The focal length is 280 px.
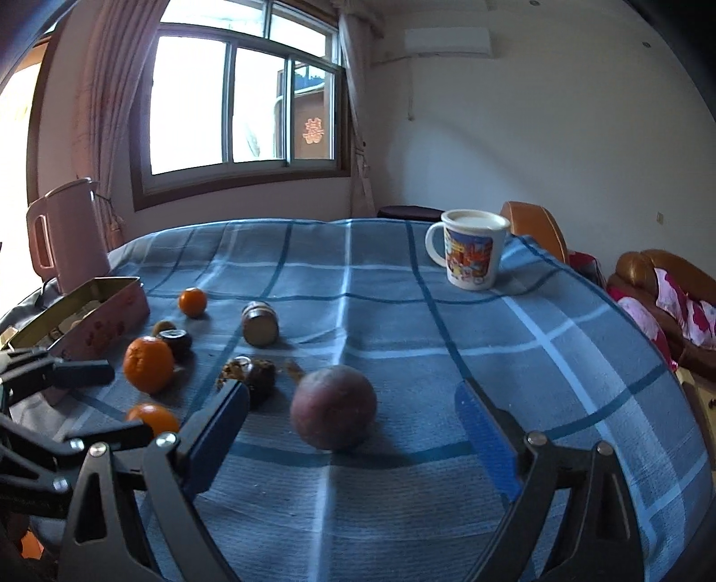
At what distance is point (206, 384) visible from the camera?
0.192m

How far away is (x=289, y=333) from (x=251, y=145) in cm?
173.7

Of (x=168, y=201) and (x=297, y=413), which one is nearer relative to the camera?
(x=297, y=413)

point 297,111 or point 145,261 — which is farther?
point 297,111

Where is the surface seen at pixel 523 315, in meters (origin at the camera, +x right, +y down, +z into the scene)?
(0.199, 0.011, 0.267)

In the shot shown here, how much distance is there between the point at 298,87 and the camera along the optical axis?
1.608 m

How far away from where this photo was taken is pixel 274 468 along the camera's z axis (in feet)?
0.441

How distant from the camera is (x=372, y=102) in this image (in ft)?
7.037

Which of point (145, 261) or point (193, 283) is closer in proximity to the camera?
point (193, 283)

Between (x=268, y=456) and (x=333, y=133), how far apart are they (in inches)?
98.43

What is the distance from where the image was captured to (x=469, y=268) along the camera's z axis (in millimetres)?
339

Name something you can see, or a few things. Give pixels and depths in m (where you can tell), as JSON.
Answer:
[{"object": "purple passion fruit", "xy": [334, 406], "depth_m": 0.131}, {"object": "pink kettle", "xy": [67, 233]}, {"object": "white printed mug", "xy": [470, 249], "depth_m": 0.322}, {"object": "tin box", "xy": [96, 314]}]

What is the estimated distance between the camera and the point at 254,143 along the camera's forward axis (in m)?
1.502

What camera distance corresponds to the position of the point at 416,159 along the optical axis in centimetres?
222.9

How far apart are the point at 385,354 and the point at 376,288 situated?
0.444 ft

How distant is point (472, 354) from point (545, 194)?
2.347m

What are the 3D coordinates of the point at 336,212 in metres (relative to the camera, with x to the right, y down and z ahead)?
(-0.112, -0.823, 2.314)

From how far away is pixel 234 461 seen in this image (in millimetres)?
136
